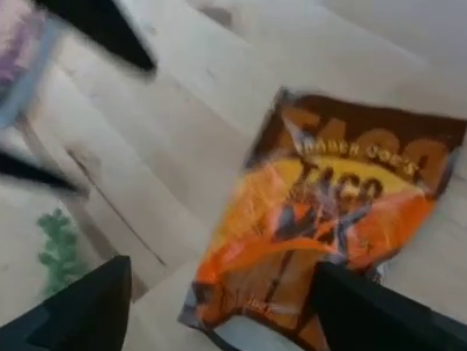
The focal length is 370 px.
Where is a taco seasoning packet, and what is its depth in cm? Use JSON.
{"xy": [346, 174], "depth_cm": 14.6}
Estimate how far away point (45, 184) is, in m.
0.13
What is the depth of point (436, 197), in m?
0.14
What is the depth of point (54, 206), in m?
0.19
